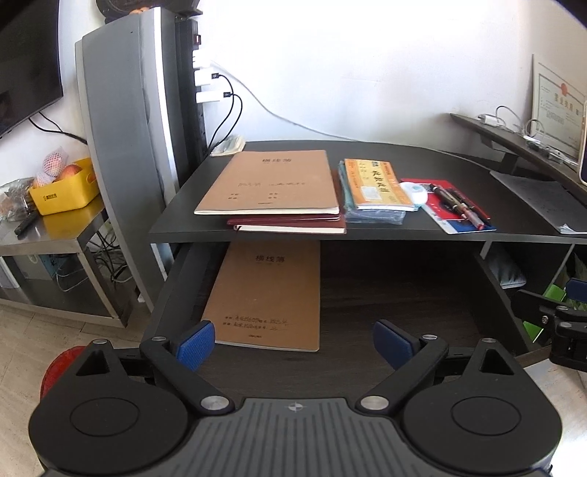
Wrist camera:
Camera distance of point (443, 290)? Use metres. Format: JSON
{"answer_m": 0.45}
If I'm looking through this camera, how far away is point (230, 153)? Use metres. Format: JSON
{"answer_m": 0.62}
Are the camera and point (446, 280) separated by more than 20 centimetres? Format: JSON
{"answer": true}
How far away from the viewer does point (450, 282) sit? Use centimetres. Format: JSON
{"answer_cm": 46}
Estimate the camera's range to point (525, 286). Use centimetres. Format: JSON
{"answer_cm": 58}
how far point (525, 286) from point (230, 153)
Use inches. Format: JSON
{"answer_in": 35}
